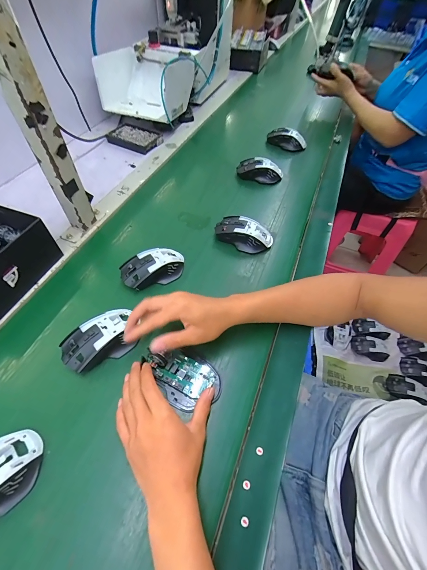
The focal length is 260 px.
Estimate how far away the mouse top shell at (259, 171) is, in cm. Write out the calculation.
Opposite edges: (238, 165), (282, 176)
Real size ≈ 11.8 cm
Size in the image = √((282 − 238)² + (176 − 165)²) = 45 px
Distance = focal length × real size / size in the image = 260 × 11.8 / 45 = 68.2 cm
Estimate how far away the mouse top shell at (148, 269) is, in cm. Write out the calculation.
Opposite edges: (120, 275), (184, 260)
Real size ≈ 11.8 cm
Size in the image = √((184 − 120)² + (275 − 260)²) = 66 px
Distance = focal length × real size / size in the image = 260 × 11.8 / 66 = 46.5 cm
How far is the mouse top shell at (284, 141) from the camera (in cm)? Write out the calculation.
Opposite edges: (268, 132), (305, 148)
Real size ≈ 11.8 cm
Size in the image = √((305 − 268)² + (148 − 132)²) = 40 px
Distance = focal length × real size / size in the image = 260 × 11.8 / 40 = 76.7 cm
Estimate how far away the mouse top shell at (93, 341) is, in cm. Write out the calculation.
Opposite edges: (59, 345), (130, 314)
Real size ≈ 11.3 cm
Size in the image = √((130 − 59)² + (345 − 314)²) = 77 px
Distance = focal length × real size / size in the image = 260 × 11.3 / 77 = 38.2 cm
